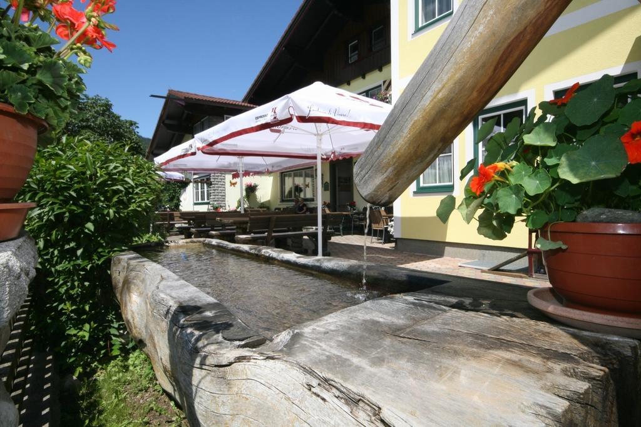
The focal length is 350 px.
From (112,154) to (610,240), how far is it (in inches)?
151

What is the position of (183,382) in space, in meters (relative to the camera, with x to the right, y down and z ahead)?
(-0.58, 0.71, 1.46)

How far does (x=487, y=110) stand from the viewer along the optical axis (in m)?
6.08

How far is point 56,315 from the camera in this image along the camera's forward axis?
2.97 m

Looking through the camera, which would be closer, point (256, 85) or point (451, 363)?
point (451, 363)

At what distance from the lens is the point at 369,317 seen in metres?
1.39

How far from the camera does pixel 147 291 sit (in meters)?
2.17

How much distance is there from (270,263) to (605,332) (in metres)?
3.24

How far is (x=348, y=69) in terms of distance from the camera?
11.8m

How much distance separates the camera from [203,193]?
21.0 metres

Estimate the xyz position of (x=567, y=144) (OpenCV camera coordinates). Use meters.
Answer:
(0.84, -0.24, 1.18)

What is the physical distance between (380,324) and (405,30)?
7.80 m

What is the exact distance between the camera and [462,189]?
625 centimetres

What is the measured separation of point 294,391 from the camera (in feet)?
3.14

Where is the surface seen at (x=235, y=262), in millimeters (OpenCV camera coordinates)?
(-1017, 581, 4129)

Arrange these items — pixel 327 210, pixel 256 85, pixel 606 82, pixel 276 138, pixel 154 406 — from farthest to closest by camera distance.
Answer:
pixel 256 85, pixel 327 210, pixel 276 138, pixel 154 406, pixel 606 82

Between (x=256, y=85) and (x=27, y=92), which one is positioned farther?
(x=256, y=85)

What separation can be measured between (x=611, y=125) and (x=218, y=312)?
1633 millimetres

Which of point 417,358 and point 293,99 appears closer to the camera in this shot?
point 417,358

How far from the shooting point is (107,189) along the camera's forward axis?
10.1 ft

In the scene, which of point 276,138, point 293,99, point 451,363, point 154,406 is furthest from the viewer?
point 276,138

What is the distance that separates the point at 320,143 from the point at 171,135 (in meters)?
21.3

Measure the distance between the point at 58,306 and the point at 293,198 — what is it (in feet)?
40.4
